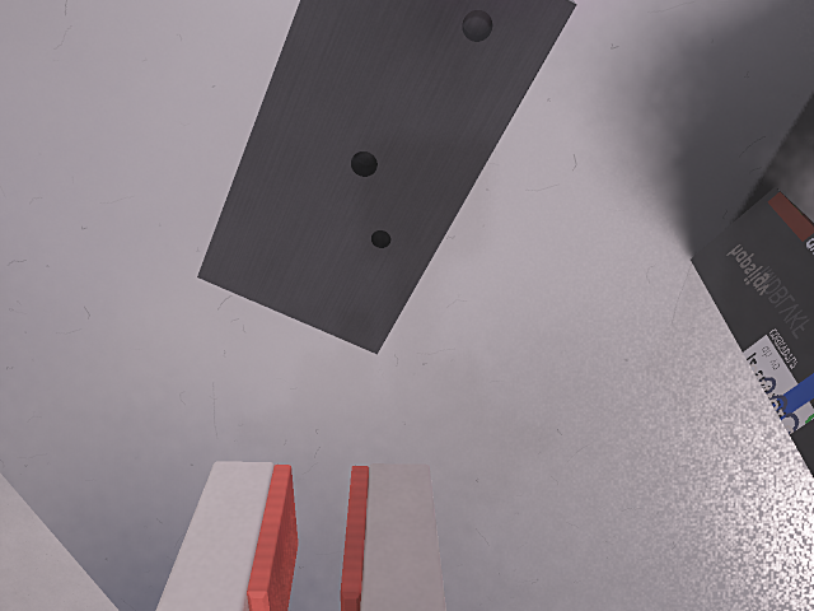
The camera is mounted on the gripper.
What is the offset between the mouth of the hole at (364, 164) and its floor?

approximately 11 millimetres

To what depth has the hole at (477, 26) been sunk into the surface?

approximately 9 millimetres

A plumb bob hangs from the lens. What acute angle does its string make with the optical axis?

approximately 32 degrees

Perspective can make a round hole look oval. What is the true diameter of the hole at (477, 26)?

approximately 9 millimetres

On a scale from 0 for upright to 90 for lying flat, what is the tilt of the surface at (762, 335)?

approximately 0 degrees

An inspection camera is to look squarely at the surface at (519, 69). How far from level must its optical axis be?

approximately 90 degrees

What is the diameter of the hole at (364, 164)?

approximately 9 millimetres

